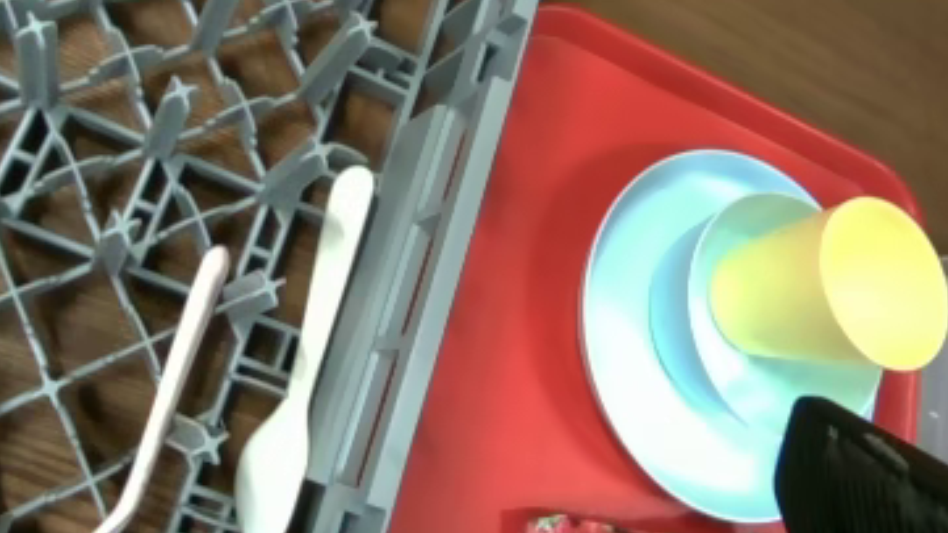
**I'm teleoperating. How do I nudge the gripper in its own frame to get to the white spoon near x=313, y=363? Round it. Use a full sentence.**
The hand-frame displacement from the fingertips to the white spoon near x=313, y=363 is 2 cm to the left, 16 cm down and 20 cm forward.

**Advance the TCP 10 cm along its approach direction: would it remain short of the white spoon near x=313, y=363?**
Yes.

